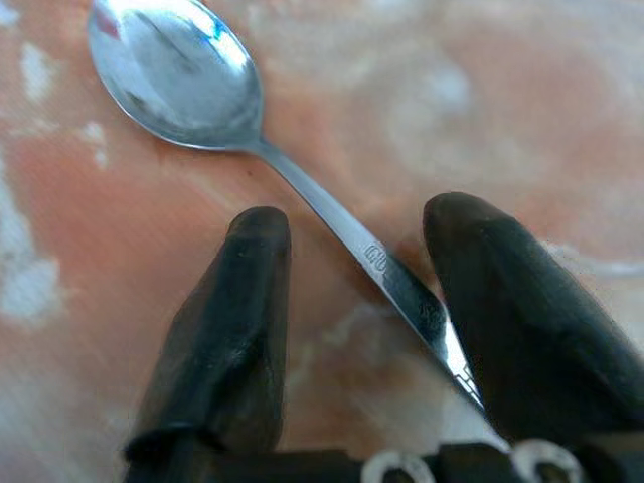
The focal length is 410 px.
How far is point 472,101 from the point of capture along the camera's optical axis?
132mm

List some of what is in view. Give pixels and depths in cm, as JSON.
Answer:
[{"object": "spoon", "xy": [302, 191], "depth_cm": 11.1}]

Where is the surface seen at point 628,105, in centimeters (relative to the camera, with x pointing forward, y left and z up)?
(13.4, -10.2, 4.4)

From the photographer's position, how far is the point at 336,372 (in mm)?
95

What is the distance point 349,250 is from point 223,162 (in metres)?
0.044

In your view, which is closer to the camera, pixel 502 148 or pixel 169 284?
pixel 169 284

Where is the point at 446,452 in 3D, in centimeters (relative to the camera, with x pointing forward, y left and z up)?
(5.6, -1.7, -3.0)

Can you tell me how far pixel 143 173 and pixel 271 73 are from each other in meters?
0.052

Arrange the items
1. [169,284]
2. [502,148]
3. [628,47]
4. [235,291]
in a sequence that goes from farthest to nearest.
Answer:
[628,47]
[502,148]
[169,284]
[235,291]

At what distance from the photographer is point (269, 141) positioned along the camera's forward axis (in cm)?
12.0

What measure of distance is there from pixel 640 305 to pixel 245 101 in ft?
0.399

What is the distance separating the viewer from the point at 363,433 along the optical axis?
3.59 inches

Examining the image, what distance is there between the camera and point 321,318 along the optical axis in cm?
9.9

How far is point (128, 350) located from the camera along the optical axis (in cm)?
9.2

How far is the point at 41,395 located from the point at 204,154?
71 millimetres

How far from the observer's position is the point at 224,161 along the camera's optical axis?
0.116 metres

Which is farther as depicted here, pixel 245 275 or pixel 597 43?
pixel 597 43

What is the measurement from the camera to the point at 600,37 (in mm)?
149
